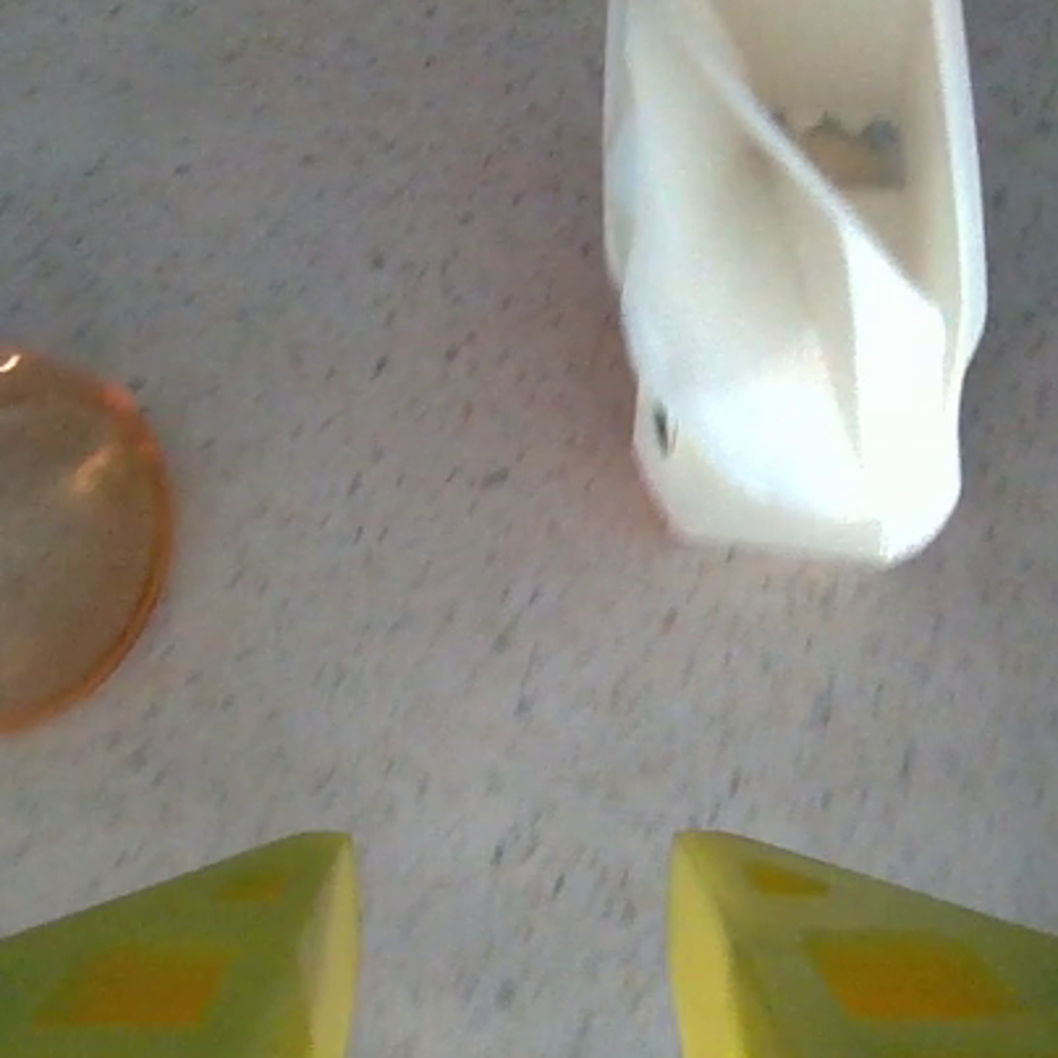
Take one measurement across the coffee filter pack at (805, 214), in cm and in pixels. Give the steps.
Actual size ≈ 6.6 cm
Endpoints: (603, 214), (983, 214)
Apparent size = 983 - 603 = 380 px
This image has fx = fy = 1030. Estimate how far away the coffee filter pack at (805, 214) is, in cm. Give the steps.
Depth = focal length * actual size / apparent size = 1030 * 6.6 / 380 = 17.9 cm
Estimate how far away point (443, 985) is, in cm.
24.7
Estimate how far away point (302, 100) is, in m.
0.31
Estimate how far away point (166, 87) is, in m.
0.32
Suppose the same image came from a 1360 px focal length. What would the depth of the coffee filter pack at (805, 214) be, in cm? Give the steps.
Depth = focal length * actual size / apparent size = 1360 * 6.6 / 380 = 23.6 cm
